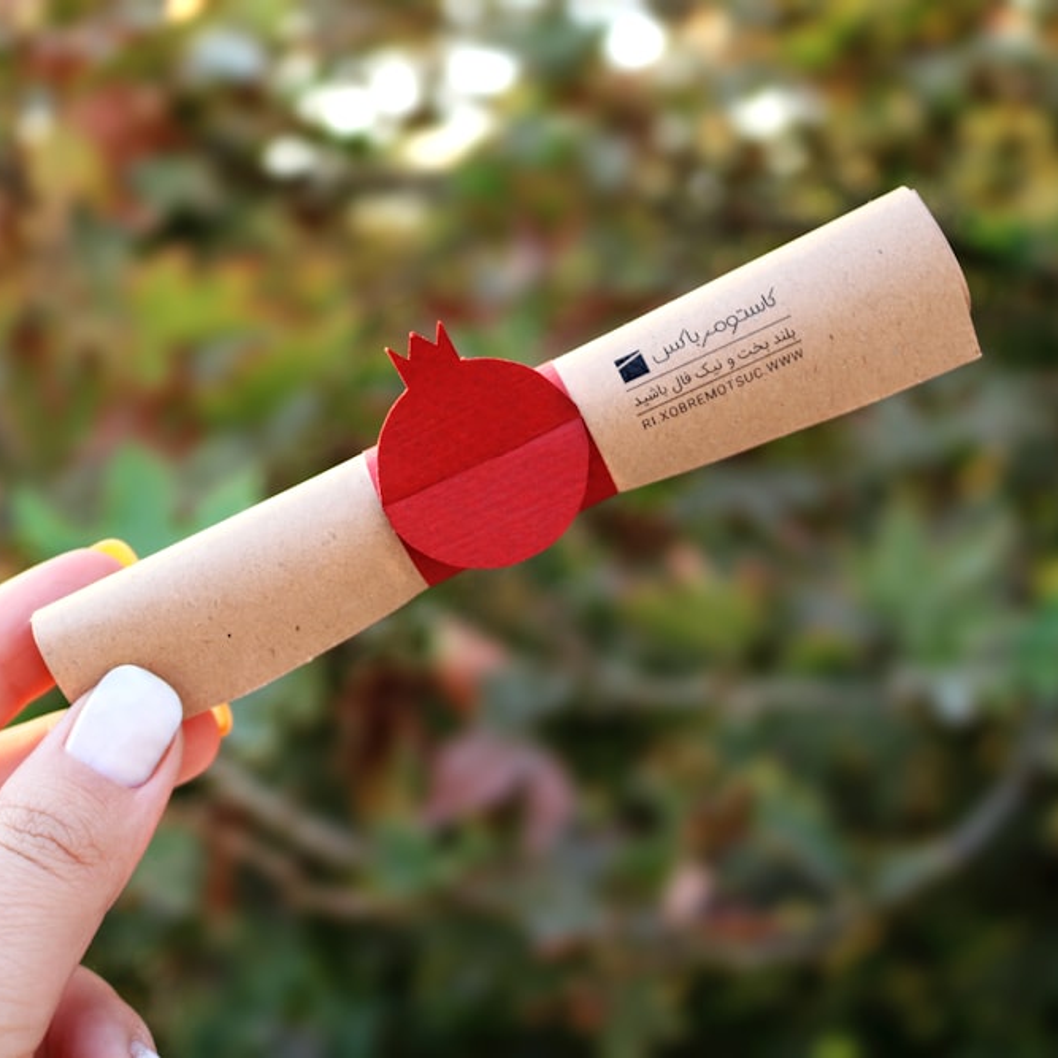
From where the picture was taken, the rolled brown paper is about 25 centimeters away.
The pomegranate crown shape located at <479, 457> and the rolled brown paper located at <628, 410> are 2 centimeters apart.
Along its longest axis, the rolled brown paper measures 11 centimeters.
